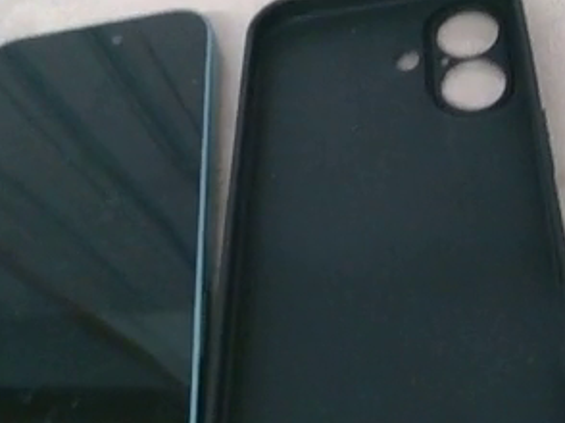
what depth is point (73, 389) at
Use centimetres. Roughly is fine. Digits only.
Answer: 17
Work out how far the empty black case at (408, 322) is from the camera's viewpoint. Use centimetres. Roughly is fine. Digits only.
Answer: 16
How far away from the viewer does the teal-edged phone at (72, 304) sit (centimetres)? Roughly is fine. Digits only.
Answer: 18
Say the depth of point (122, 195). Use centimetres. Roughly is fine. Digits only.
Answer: 19
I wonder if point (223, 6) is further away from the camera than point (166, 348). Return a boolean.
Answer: True
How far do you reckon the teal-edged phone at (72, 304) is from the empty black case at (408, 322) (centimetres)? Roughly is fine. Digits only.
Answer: 8
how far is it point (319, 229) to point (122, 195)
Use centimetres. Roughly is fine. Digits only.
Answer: 5
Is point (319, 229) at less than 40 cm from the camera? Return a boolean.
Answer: True
